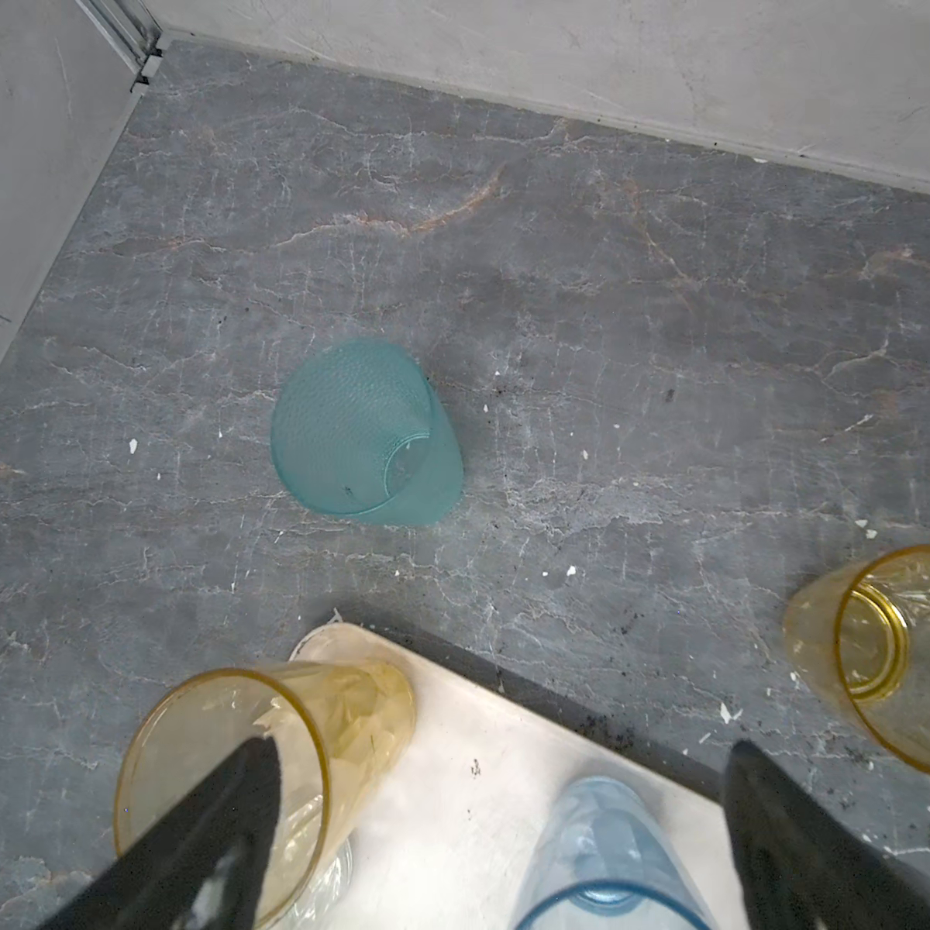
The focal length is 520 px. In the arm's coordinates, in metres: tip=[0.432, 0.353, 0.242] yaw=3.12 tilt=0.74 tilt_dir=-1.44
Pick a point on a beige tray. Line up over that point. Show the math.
Beige tray: at (457, 811)
Spot straight below the gripper: (559, 664)
Error right in the picture: about -0.059 m
Error up in the picture: about -0.075 m
Picture right, in the arm's axes = (cos(yaw), sin(yaw)) = (cos(3.12), sin(3.12)) = (-1.000, 0.022)
Picture up, in the arm's axes = (-sin(yaw), cos(yaw)) = (-0.022, -1.000)
Move = error right * picture right + error up * picture up = -0.059 * (-1.000, 0.022) + (-0.075) * (-0.022, -1.000) = (0.061, 0.074) m
New position = tip + move = (0.432, 0.353) + (0.061, 0.074) = (0.493, 0.427) m
Length of the move = sqrt(0.061^2 + 0.074^2) = 0.096 m
Lined up already (within 0.02 m)? 0.096 >= 0.02, so no
